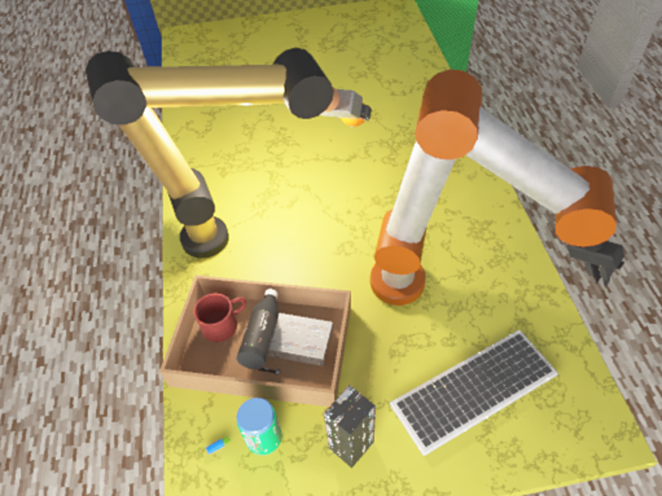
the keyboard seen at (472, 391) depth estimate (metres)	1.20
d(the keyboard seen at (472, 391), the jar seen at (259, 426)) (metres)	0.47
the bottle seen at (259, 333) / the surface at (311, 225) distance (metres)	0.43
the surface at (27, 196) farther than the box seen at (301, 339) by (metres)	1.31
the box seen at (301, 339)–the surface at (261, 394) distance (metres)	0.15
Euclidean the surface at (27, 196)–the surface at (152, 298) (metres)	0.89
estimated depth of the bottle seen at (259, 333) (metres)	1.20
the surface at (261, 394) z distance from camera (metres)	1.21
